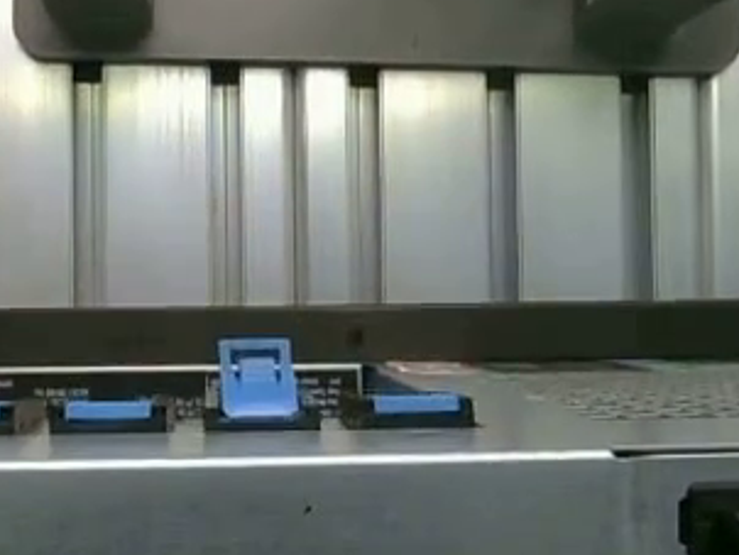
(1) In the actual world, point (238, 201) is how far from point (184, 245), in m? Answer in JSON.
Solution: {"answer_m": 0.020}
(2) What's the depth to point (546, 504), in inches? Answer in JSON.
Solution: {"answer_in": 4.4}
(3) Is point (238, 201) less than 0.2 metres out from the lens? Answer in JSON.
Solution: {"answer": false}
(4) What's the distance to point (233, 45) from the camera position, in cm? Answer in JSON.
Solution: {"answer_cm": 27.3}
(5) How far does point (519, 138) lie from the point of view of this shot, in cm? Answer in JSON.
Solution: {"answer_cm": 28.9}
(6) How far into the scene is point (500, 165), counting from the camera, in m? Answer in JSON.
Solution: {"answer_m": 0.288}
